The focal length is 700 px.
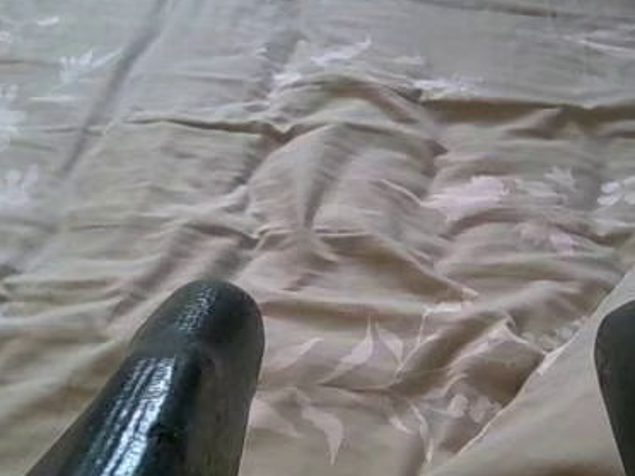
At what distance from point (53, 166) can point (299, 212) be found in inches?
7.97

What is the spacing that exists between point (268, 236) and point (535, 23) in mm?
409

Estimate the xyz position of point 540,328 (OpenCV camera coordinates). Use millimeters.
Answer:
(146, 60, 439)

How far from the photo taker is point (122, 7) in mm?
749

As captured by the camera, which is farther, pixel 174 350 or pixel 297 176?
pixel 297 176

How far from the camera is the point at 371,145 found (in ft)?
1.925

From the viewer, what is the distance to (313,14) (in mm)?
735

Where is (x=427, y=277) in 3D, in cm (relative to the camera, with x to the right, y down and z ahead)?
(7.7, 2.8, 47.7)

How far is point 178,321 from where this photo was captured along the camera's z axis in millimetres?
87

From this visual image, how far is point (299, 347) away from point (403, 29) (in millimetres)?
408

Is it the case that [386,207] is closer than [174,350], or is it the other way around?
[174,350]

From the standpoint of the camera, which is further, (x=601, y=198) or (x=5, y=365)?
(x=601, y=198)

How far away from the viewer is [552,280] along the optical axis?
47.5 centimetres

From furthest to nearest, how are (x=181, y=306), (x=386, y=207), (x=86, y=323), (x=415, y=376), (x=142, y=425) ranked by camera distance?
1. (x=386, y=207)
2. (x=86, y=323)
3. (x=415, y=376)
4. (x=181, y=306)
5. (x=142, y=425)

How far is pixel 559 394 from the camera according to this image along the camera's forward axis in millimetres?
324

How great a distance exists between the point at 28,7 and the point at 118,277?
404mm

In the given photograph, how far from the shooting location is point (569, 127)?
607 mm

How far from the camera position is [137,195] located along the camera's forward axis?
54.5 cm

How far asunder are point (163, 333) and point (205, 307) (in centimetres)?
1.0

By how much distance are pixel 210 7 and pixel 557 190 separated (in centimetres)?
41.3

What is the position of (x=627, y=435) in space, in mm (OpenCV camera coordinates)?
(43, 28, 91)

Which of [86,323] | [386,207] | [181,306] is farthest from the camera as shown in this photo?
[386,207]

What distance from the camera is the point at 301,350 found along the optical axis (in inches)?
17.10
